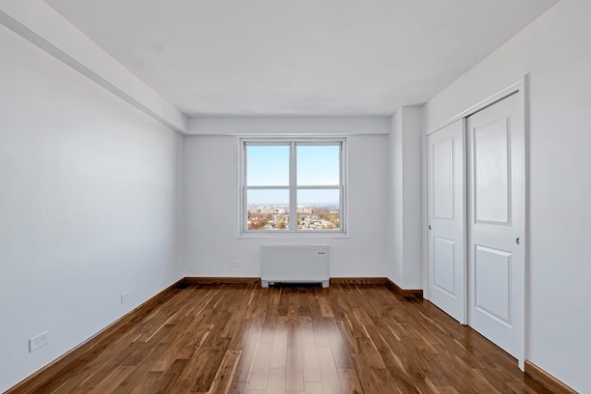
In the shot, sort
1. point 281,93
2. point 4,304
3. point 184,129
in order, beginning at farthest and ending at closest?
point 184,129, point 281,93, point 4,304

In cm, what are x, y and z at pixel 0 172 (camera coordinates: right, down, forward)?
(-182, -15, 209)

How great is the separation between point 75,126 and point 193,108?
214cm

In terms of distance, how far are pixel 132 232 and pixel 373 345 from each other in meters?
2.79

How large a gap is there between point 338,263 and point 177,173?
290 centimetres

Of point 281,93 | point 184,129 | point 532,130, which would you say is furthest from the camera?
point 184,129

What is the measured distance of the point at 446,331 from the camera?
341 centimetres

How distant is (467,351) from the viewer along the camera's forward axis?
2.93m

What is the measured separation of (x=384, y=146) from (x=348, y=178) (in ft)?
2.58

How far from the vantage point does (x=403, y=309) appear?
13.6 feet

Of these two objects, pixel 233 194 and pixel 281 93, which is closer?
pixel 281 93

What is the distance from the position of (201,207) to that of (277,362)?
334 cm

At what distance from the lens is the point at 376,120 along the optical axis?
5350mm

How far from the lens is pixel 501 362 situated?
2720 millimetres

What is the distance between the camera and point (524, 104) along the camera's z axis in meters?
2.61

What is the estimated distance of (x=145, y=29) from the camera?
8.53 ft

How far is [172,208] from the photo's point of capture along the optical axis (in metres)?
5.05

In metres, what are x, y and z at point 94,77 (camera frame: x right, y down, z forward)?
(-1.76, -1.04, 2.98)

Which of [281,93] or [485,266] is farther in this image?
[281,93]

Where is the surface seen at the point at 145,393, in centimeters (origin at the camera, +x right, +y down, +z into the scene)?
(-100, 131, 226)

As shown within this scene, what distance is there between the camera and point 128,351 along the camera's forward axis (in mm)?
2921

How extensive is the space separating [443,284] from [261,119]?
3424mm
